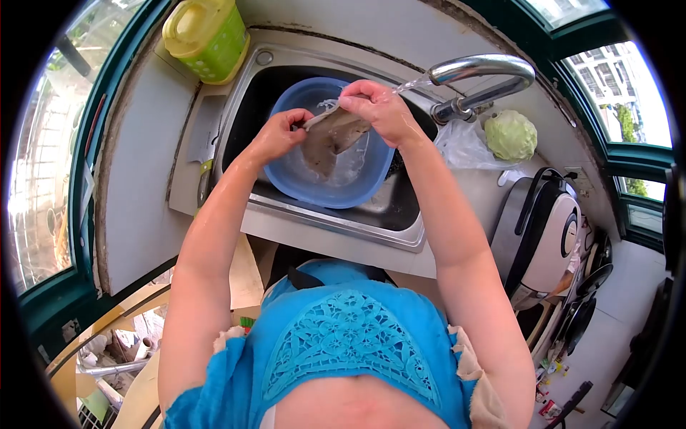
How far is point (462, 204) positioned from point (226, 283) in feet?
1.20

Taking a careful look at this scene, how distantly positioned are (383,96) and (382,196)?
0.42m

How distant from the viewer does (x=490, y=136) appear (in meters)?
0.43

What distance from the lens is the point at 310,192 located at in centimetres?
55.9

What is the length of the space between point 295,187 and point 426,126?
372 millimetres

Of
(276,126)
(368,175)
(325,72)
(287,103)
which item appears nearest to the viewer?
(276,126)

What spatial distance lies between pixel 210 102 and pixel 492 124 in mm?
668

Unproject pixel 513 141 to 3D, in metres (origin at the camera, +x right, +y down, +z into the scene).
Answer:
(0.397, -0.185, 0.384)

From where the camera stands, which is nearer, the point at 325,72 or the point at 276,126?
the point at 276,126

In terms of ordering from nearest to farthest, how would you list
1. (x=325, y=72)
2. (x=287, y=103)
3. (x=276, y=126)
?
1. (x=276, y=126)
2. (x=325, y=72)
3. (x=287, y=103)

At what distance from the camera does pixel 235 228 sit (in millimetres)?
315

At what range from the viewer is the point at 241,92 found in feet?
1.27

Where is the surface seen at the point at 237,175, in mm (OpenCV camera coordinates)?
(-158, -64, 292)

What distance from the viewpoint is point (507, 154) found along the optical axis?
1.364ft

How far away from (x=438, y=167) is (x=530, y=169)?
54.4 cm

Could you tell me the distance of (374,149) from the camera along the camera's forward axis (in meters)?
0.59

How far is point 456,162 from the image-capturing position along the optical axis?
1.463 ft

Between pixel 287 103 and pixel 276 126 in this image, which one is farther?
pixel 287 103

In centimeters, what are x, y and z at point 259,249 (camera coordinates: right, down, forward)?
(-44.6, 15.7, 107.8)

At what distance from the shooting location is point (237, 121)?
0.41 m

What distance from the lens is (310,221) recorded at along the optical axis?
0.45 meters

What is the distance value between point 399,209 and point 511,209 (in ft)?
1.02
